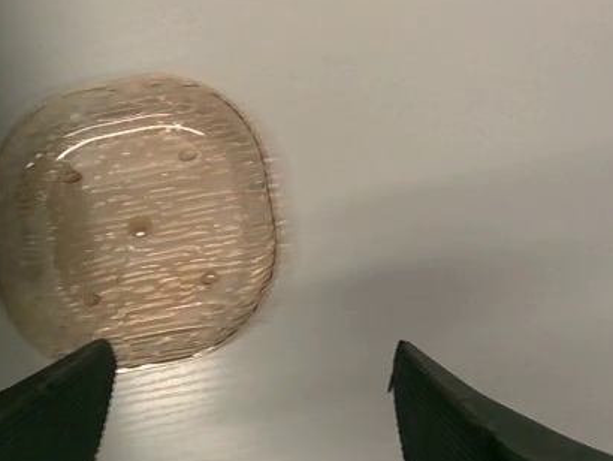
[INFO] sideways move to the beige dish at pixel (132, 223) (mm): left by 68
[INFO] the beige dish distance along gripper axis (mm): 135
